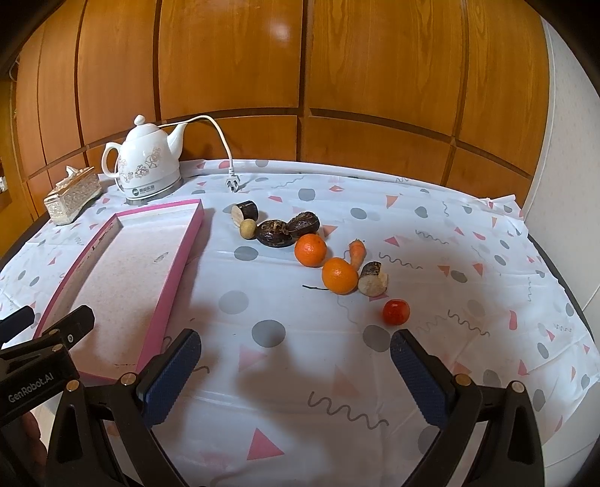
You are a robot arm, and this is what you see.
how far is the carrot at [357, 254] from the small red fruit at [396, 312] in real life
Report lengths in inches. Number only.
4.0
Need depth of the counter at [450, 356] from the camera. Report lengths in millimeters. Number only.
185
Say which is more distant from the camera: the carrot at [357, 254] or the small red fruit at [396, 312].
carrot
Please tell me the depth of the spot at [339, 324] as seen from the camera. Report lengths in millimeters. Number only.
219
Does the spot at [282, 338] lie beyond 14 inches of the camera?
No
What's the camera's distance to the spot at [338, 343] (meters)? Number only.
0.201
